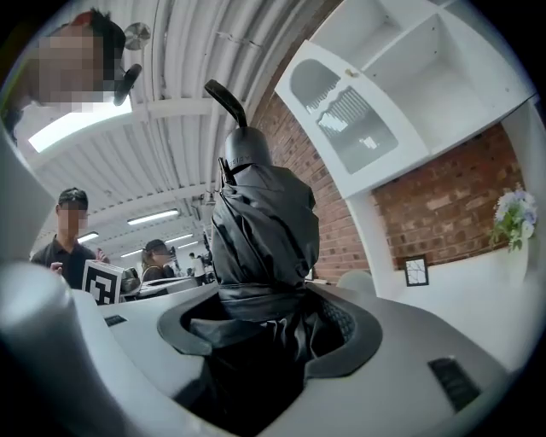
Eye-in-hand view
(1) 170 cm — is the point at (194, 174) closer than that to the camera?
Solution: No.
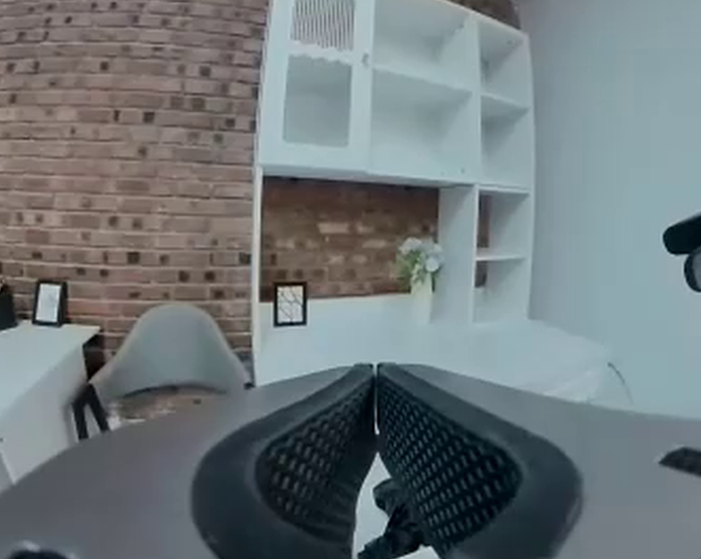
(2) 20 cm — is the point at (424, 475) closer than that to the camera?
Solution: Yes.
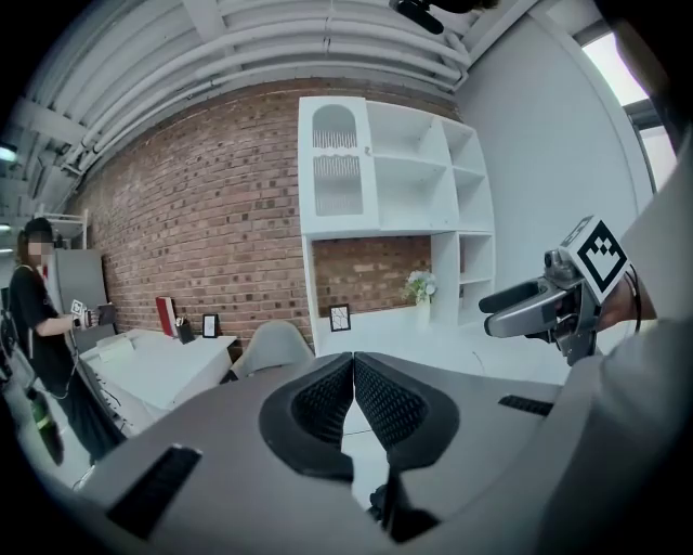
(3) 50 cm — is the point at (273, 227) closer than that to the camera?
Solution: No.
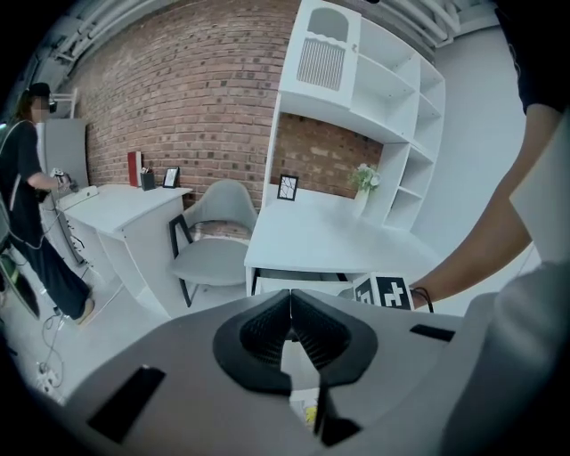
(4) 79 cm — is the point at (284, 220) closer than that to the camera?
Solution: Yes.
